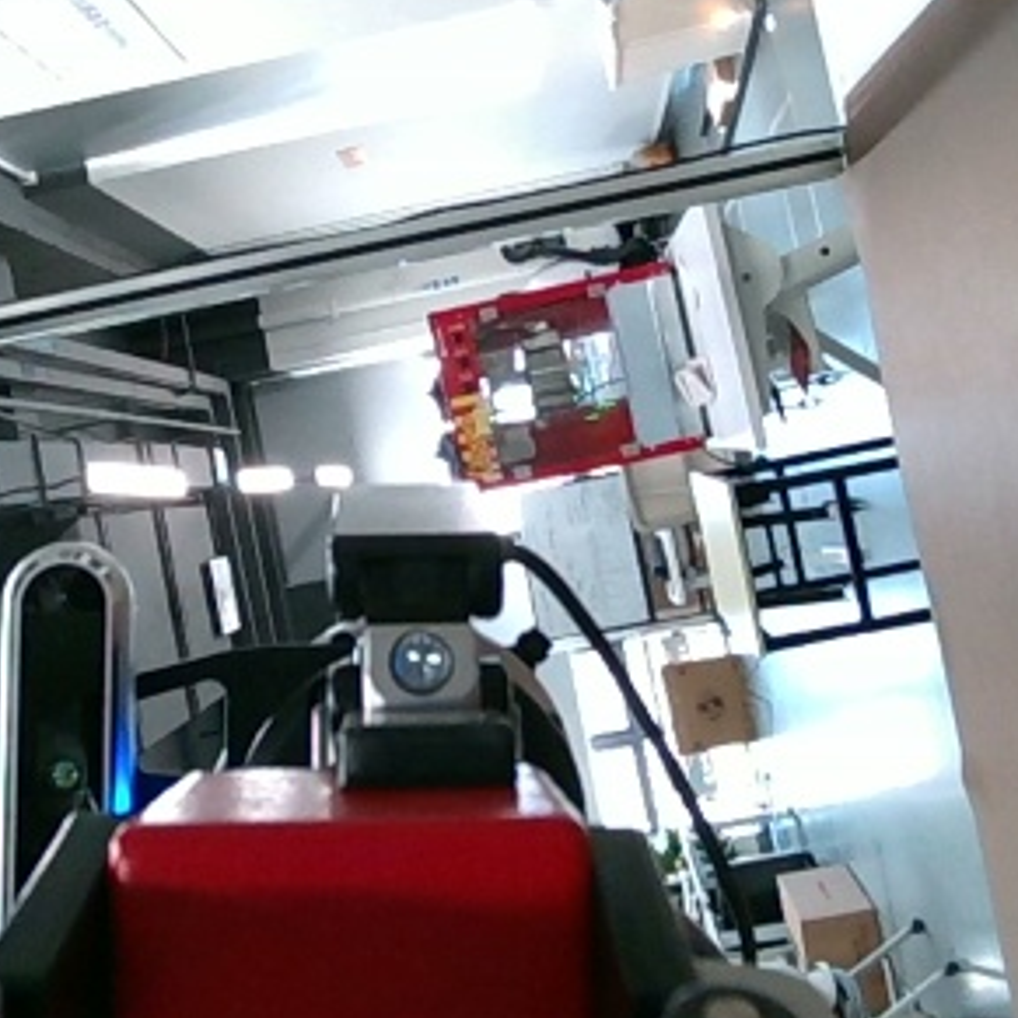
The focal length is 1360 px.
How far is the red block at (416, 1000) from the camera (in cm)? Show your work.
Actual span ≈ 4.8 cm
Endpoints: (117, 1000), (589, 1000)
Apparent span = 589 - 117 = 472 px
Depth = focal length · actual span / apparent span = 1360 · 4.8 / 472 = 13.8 cm
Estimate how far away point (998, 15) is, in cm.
93.4
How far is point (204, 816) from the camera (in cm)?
14.5
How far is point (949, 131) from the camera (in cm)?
109.4
